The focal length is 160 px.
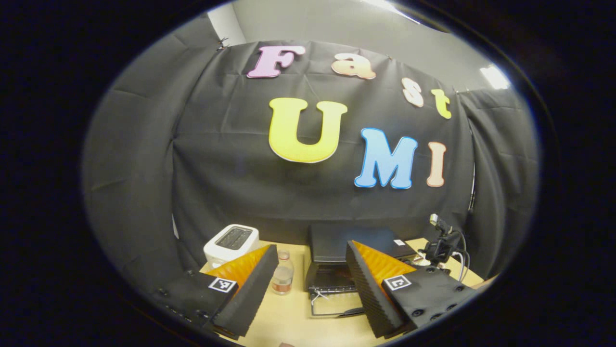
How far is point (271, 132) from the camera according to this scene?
63.3cm

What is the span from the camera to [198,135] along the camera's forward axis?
597mm

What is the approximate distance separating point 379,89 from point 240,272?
94.1 cm

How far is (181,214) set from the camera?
2.114 ft

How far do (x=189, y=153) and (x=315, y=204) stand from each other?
2.317 feet

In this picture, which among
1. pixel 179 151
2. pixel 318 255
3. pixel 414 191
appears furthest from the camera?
pixel 414 191

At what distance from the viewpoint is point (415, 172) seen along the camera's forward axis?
2.360 ft

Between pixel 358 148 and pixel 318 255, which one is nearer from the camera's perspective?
pixel 318 255

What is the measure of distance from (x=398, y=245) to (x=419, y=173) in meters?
0.529

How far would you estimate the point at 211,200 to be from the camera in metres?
0.659

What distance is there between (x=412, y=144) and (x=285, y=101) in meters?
0.713

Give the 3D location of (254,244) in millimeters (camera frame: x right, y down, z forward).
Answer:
(-193, 269, 480)

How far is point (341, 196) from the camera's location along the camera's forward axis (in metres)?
0.708

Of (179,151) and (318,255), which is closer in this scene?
(318,255)

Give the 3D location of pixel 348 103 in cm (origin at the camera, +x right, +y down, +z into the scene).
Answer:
(19.3, -41.1, 65.1)

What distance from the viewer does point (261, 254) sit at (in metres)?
0.115

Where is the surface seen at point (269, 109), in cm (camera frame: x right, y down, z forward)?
(-17.7, -35.7, 62.6)

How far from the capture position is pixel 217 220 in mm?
681

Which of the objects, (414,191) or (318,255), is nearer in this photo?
(318,255)

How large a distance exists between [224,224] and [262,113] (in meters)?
0.658

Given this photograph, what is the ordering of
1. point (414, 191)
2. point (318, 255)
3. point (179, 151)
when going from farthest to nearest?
point (414, 191), point (179, 151), point (318, 255)

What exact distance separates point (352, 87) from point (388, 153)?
42.6 cm

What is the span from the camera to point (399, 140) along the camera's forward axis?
0.693 meters
